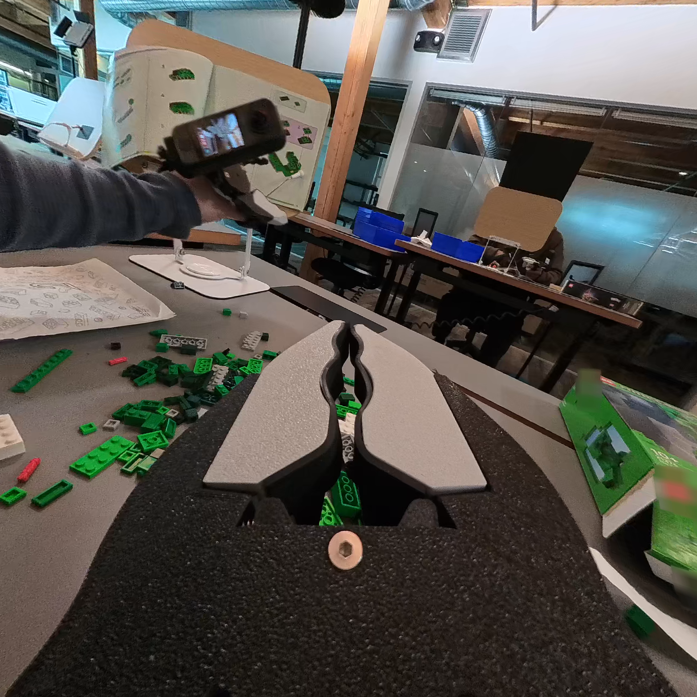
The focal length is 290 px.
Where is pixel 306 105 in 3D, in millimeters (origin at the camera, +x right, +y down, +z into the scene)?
(-71, -407, 489)

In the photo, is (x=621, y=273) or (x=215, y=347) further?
(x=621, y=273)

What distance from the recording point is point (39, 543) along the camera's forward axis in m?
0.15

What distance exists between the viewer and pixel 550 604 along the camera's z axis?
43 mm

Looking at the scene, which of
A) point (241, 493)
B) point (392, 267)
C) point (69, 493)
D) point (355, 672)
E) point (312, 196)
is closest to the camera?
point (355, 672)

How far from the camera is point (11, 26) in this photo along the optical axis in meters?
4.78

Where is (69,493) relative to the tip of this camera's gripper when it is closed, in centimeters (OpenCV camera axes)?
(-16.9, 9.7, 3.4)

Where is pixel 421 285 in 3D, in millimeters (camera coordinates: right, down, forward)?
(1046, -900, 4203)

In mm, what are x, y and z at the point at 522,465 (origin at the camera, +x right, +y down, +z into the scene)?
(40, 27, 68)

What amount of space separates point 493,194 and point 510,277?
417 mm

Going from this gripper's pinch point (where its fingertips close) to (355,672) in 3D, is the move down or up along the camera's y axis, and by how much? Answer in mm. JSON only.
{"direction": "down", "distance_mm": 51}

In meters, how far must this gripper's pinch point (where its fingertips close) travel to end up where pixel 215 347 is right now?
0.28

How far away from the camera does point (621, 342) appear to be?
10.094 feet

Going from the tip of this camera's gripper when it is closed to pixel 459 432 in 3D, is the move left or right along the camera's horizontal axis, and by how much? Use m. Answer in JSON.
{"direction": "right", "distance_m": 0.028}

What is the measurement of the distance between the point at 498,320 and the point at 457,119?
3145 mm

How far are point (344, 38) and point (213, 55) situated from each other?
4.48 m

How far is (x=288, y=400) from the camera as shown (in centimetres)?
8.4

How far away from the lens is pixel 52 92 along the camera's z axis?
4866 mm

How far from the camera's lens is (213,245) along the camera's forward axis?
80.3 centimetres

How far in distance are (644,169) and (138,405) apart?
4185 mm

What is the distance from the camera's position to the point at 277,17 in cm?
363.2

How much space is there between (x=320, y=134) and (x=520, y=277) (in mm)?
1602

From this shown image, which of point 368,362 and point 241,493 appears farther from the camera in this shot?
point 368,362

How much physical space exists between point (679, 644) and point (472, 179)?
404.8 cm

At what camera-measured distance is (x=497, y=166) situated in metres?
3.25

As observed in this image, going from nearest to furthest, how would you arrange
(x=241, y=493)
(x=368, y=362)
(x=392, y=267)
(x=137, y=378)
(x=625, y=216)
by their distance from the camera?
(x=241, y=493)
(x=368, y=362)
(x=137, y=378)
(x=392, y=267)
(x=625, y=216)
